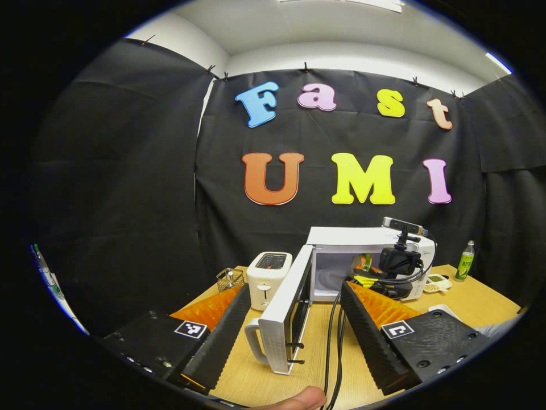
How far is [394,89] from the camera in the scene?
0.729 m

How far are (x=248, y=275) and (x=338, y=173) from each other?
66.9 centimetres

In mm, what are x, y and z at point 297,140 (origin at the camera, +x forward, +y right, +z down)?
(889, 120, -379)

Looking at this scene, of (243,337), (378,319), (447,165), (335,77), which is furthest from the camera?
(335,77)

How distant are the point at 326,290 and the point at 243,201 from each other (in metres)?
0.603

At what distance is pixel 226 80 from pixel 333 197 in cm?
110.4

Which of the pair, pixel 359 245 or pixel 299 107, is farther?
pixel 299 107

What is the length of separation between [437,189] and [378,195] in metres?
0.383

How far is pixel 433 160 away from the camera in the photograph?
693 mm

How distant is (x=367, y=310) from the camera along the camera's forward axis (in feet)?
0.287

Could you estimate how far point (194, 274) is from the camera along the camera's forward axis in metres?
0.864

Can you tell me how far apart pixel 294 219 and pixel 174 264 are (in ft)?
2.169

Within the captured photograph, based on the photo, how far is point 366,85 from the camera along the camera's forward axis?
0.783 metres

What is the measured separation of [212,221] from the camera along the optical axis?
0.932m

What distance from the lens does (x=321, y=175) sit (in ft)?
2.818

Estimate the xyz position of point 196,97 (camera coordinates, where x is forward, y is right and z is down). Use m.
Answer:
(0.804, -0.469, -0.690)

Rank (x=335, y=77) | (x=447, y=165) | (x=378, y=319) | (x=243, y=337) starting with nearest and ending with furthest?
(x=378, y=319) < (x=243, y=337) < (x=447, y=165) < (x=335, y=77)

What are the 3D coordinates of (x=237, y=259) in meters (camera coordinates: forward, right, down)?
(0.940, -0.201, 0.335)

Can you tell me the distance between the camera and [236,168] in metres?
0.913

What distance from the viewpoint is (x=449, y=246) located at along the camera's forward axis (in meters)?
0.659

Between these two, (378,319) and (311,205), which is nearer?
(378,319)

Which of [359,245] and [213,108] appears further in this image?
[213,108]

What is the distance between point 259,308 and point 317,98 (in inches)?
45.63
